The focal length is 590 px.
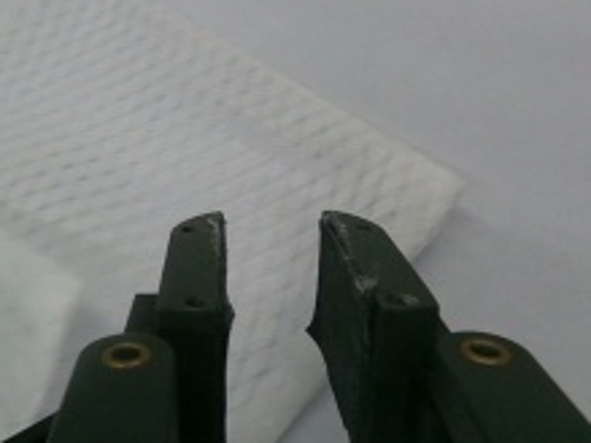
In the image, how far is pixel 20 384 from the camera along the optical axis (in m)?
0.138

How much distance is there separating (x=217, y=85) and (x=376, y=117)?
0.048 m

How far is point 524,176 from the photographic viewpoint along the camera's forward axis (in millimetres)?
155

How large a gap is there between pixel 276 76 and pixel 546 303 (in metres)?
0.094

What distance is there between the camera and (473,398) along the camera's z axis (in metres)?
0.065

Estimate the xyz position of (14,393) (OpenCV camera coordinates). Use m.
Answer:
(-0.069, 0.042, 0.137)

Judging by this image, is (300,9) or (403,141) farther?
(300,9)

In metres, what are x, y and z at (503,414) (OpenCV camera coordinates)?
(0.021, 0.020, 0.062)

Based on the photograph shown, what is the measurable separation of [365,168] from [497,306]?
4.8 centimetres

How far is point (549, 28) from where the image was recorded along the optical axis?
17.6 cm

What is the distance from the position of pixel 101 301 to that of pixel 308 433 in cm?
6.2

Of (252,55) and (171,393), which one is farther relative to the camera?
(252,55)

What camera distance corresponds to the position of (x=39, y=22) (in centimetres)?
19.3

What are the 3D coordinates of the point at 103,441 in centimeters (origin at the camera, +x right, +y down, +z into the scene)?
(-2.0, 2.3, 5.8)

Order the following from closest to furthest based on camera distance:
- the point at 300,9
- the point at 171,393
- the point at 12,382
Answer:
the point at 171,393 → the point at 12,382 → the point at 300,9

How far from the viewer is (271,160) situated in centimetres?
16.1

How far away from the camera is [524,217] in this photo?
150 mm

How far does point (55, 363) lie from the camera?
0.459ft

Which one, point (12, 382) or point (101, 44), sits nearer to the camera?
point (12, 382)

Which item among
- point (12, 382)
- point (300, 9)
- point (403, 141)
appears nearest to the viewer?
point (12, 382)

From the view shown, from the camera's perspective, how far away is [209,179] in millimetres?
161

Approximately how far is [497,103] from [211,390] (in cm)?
12.2

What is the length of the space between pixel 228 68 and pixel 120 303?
0.078m
